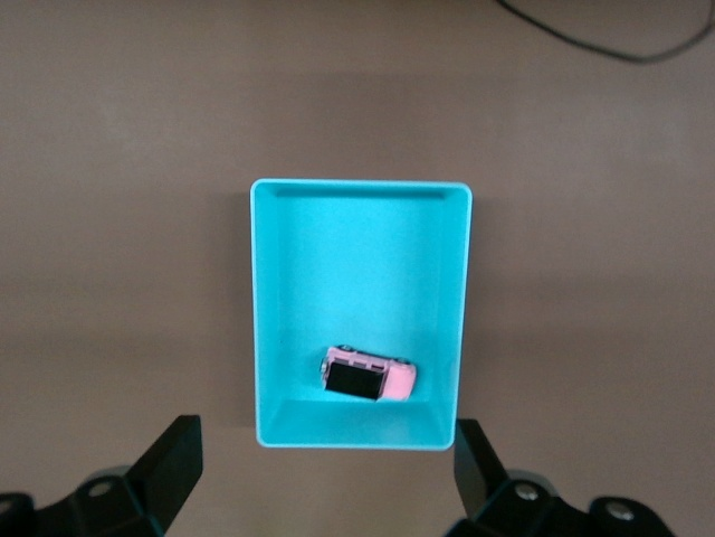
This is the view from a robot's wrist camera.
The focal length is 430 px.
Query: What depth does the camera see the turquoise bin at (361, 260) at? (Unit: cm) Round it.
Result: 58 centimeters or so.
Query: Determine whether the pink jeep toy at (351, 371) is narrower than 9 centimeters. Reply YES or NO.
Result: YES
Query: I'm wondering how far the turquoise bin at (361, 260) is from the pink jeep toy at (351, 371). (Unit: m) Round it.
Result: That's roughly 0.15 meters.
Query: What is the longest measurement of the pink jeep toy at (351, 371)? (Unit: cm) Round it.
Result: 13 centimeters.
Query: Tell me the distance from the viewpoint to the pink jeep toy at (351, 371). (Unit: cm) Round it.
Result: I'd say 56 centimeters.
